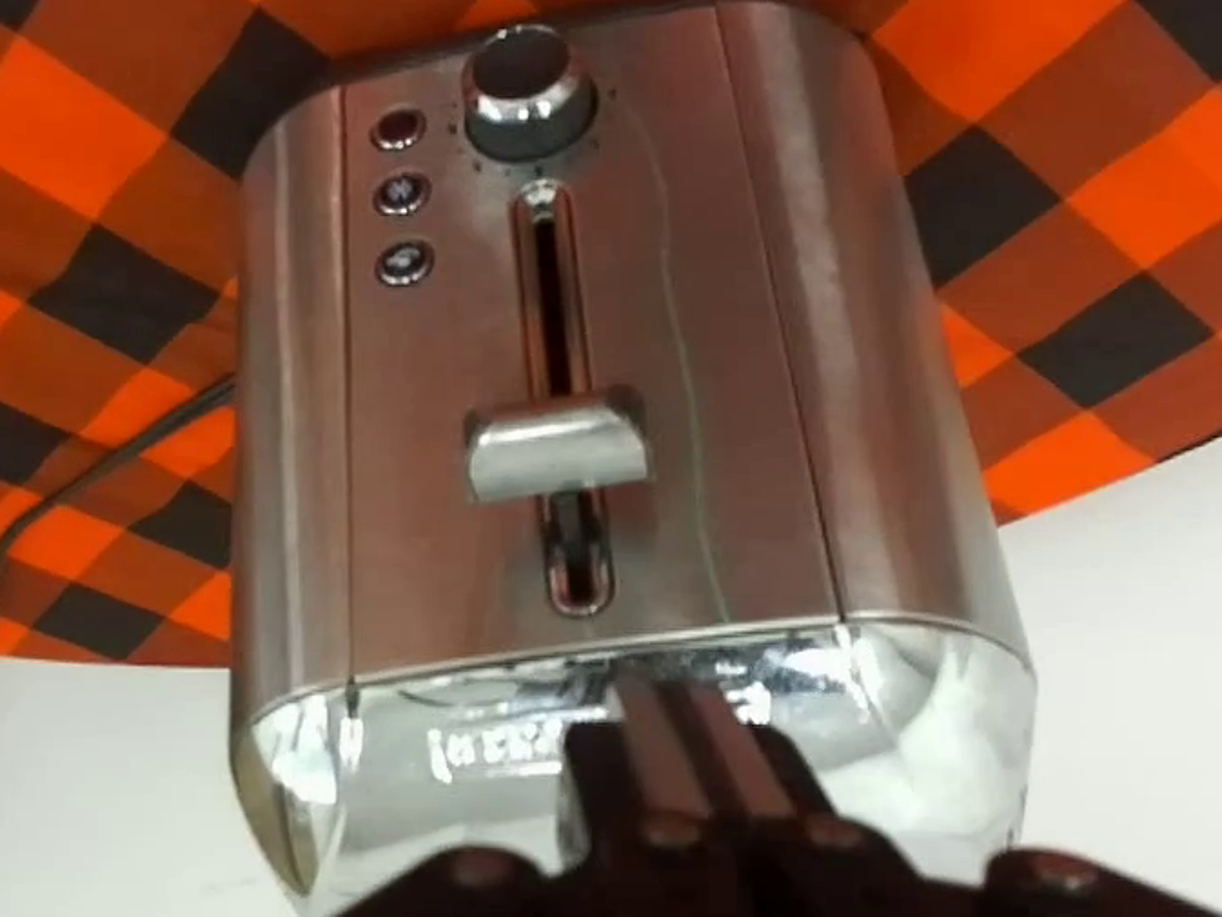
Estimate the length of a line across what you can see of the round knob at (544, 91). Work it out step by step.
Physical span ≈ 2.6 cm
Opposite edges: (466, 95), (594, 89)
Span in pixels = √((594 − 466)² + (95 − 89)²) = 128 px
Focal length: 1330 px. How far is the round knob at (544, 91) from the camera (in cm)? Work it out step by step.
Distance = focal length × physical span / span in pixels = 1330 × 2.6 / 128 = 27.0 cm
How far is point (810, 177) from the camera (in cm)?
25.6
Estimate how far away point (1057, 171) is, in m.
0.336
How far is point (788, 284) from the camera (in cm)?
24.4
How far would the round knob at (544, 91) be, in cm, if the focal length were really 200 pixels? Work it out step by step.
Distance = focal length × physical span / span in pixels = 200 × 2.6 / 128 = 4.1 cm
